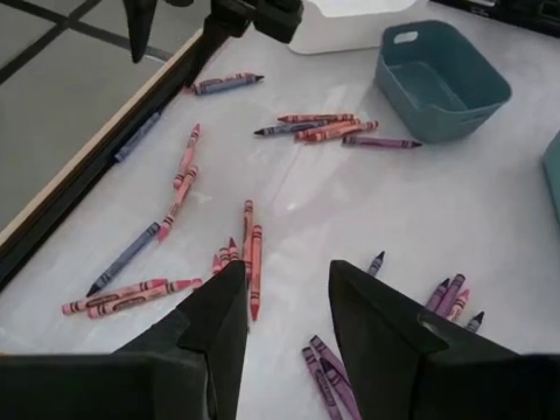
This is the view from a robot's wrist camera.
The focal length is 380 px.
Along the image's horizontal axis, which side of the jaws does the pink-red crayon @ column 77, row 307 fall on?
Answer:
Left.
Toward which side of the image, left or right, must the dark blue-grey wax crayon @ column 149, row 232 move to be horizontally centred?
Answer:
Right.
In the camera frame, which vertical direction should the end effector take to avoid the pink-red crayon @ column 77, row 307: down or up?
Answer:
Up.
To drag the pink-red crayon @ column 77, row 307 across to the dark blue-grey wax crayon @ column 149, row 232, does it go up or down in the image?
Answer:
Up.
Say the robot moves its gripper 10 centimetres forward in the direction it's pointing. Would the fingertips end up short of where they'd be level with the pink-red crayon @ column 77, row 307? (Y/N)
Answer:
Y.
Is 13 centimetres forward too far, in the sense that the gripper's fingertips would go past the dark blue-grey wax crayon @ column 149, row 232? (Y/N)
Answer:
N.
